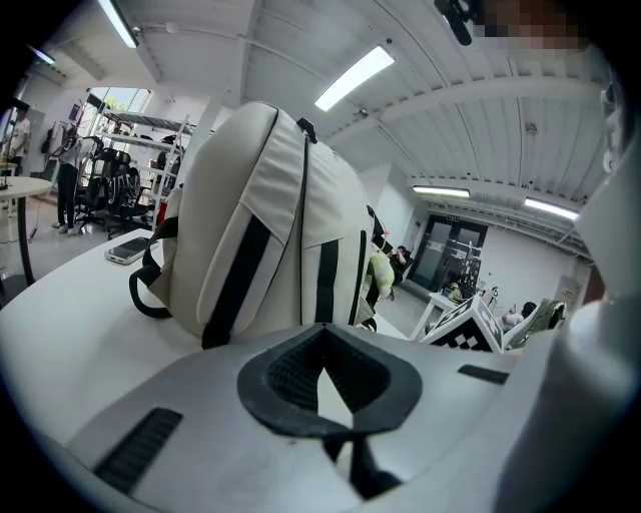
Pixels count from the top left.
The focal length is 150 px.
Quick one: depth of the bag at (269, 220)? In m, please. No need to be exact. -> 0.16 m.
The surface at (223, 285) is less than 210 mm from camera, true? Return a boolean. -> True
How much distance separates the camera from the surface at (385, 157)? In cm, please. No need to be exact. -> 296 cm.
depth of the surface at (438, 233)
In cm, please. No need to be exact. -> 431 cm.
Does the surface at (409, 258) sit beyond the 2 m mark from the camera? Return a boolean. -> True
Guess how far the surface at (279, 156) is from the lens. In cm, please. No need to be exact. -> 18 cm.
